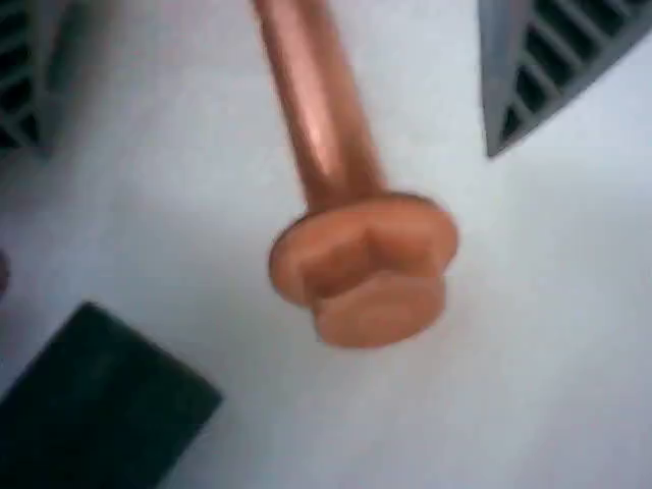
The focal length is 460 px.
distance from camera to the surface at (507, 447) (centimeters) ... 17.0
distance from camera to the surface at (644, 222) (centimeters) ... 14.3
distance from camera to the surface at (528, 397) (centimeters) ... 16.4
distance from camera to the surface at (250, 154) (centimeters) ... 13.1
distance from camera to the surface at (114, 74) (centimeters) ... 12.3
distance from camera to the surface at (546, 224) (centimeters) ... 14.2
